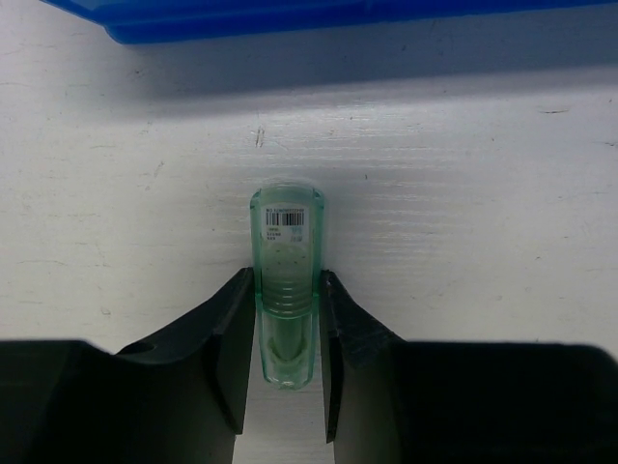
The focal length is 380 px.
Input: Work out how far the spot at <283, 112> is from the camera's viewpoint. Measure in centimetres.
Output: Close to 13 cm.
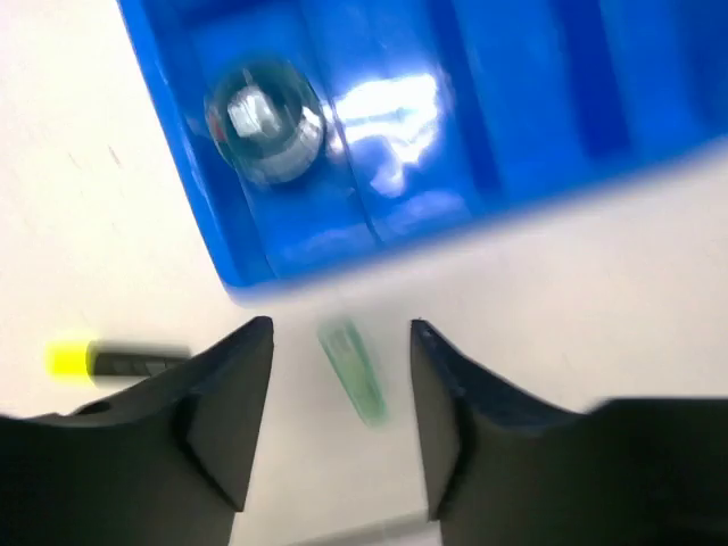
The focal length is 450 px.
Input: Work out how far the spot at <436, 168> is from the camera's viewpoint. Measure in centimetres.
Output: Close to 32 cm.
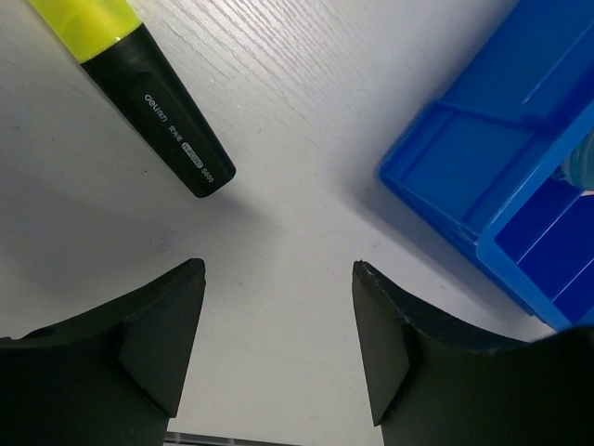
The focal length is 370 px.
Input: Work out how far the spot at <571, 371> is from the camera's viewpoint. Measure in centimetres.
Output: Close to 4 cm.
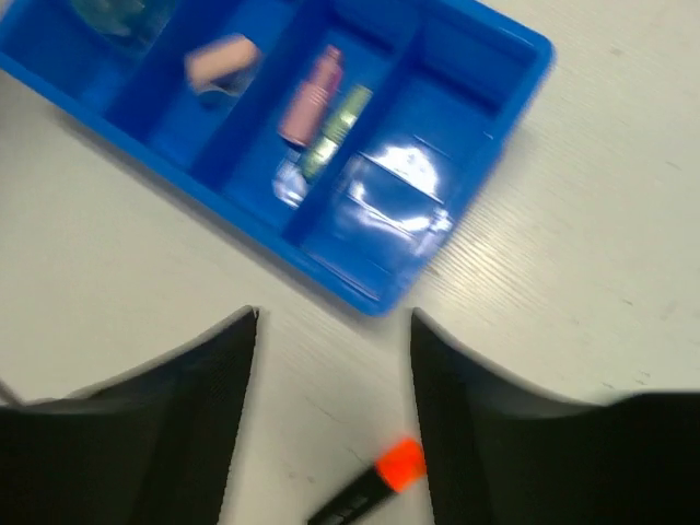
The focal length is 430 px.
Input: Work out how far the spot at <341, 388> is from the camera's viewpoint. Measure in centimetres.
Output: Close to 34 cm.
